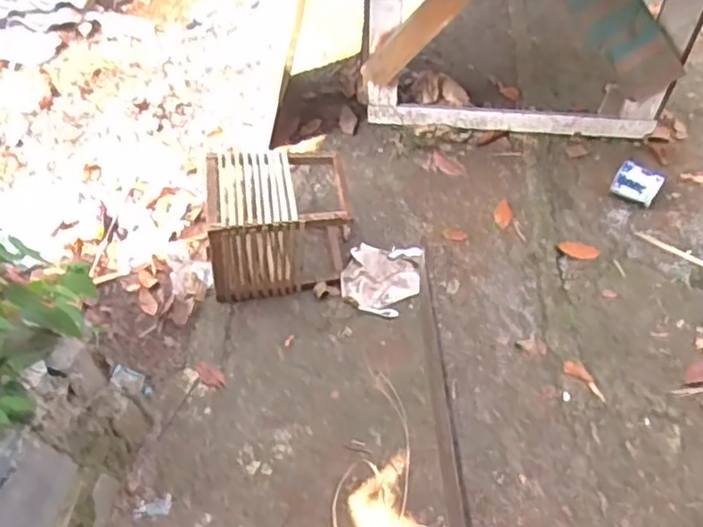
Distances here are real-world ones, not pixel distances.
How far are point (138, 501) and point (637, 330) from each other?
4.282 feet

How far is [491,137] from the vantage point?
223.5 centimetres

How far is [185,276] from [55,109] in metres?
0.960

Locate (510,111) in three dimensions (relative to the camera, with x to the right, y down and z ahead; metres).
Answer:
(0.535, -0.514, 2.228)

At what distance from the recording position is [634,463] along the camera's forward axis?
4.917 feet

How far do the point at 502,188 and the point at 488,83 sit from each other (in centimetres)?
53.9

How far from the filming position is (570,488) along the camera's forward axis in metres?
1.462

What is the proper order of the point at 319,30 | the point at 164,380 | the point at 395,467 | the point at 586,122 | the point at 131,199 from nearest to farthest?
1. the point at 395,467
2. the point at 164,380
3. the point at 131,199
4. the point at 586,122
5. the point at 319,30

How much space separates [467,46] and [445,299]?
4.295 ft

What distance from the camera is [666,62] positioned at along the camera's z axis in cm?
201.7

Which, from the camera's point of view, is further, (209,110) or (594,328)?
(209,110)

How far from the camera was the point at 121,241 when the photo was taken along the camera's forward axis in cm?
189.8

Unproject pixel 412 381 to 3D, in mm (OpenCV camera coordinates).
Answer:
(150, 295, 1635)

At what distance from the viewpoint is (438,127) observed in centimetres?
226.9

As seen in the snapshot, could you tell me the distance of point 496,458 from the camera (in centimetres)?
152.7

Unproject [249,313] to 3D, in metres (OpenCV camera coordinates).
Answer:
(-0.281, 0.139, 1.790)

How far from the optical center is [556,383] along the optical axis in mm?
1605

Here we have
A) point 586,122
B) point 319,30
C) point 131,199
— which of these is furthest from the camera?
point 319,30

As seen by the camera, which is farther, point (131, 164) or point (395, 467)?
point (131, 164)

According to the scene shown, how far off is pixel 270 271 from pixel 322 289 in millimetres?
176

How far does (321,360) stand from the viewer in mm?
1686

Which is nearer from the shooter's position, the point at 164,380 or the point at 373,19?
the point at 164,380

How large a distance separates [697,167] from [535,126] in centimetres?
53.7
